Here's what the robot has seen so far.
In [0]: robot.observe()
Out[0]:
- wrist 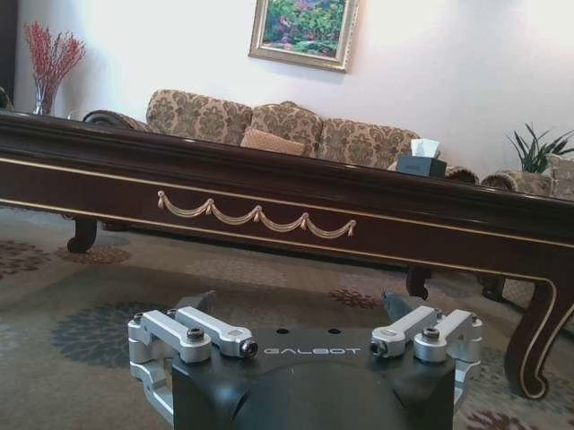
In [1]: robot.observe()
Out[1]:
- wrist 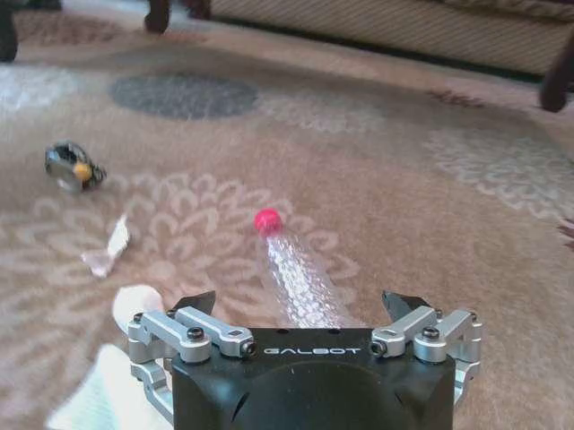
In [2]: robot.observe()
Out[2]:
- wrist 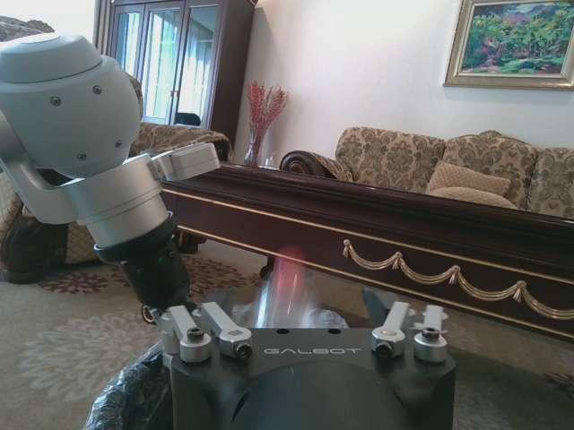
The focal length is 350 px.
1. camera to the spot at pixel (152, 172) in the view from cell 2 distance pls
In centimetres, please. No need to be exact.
30 centimeters
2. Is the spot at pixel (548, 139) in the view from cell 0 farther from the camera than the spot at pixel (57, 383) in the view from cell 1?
Yes
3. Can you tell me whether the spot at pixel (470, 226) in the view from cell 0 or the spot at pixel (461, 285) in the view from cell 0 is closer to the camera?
The spot at pixel (470, 226) in the view from cell 0
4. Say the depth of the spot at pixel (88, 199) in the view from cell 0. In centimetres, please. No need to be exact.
79 centimeters
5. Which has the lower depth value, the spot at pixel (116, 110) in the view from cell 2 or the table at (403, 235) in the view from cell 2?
The spot at pixel (116, 110) in the view from cell 2
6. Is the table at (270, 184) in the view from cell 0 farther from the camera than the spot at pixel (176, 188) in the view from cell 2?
No
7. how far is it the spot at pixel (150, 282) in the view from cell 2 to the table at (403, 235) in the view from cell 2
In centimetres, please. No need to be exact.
55 centimeters
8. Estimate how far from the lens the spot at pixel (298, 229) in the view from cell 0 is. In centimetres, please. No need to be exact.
82 centimeters
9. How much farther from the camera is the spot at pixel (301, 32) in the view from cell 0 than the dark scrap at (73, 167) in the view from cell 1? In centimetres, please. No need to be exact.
234 centimeters
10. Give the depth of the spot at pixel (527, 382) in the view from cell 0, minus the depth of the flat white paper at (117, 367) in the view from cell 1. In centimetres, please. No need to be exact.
63 centimeters
